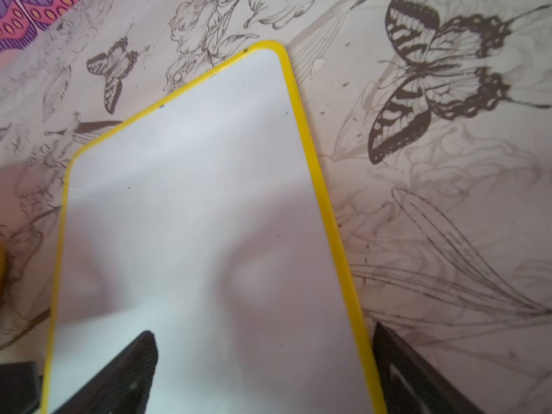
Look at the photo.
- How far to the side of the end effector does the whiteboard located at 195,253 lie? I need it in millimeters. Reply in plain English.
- 42 mm to the left or so.
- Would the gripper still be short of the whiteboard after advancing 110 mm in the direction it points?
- no
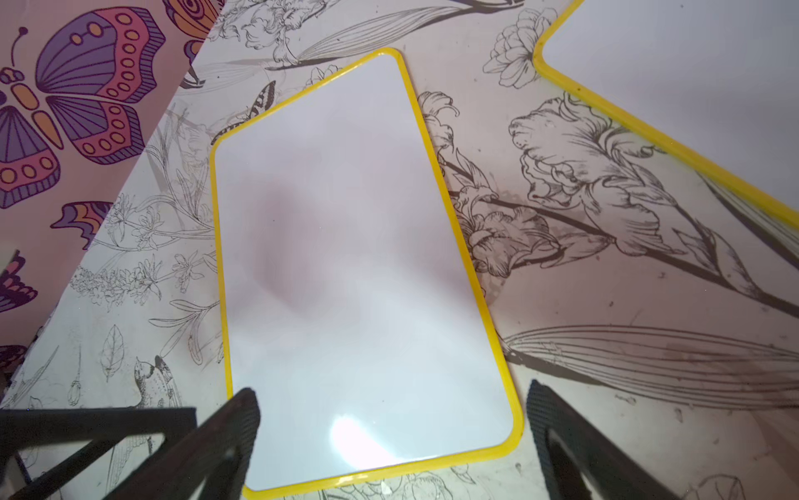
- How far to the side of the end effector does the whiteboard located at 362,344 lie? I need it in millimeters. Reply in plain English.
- 24 mm to the left or so.
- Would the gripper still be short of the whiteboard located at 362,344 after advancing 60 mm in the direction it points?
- yes
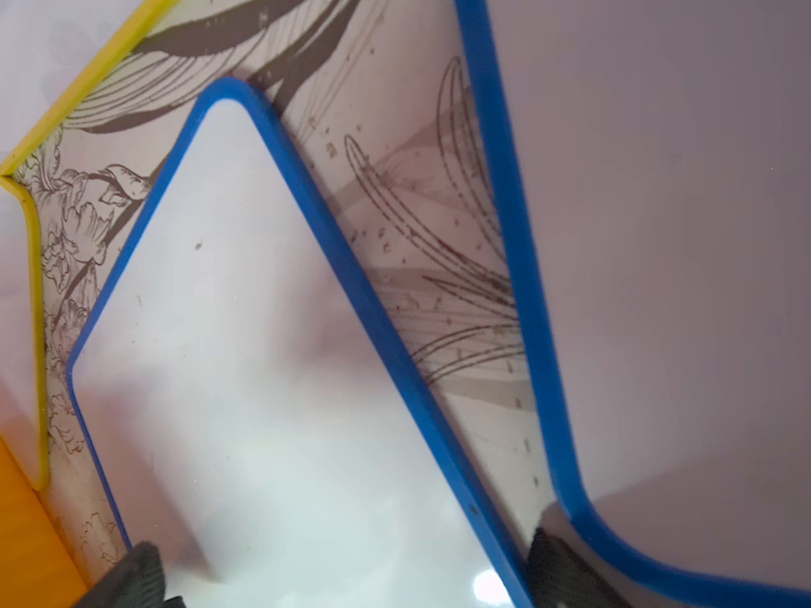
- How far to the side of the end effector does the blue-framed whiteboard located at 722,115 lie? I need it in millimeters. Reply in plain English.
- 59 mm to the right or so.
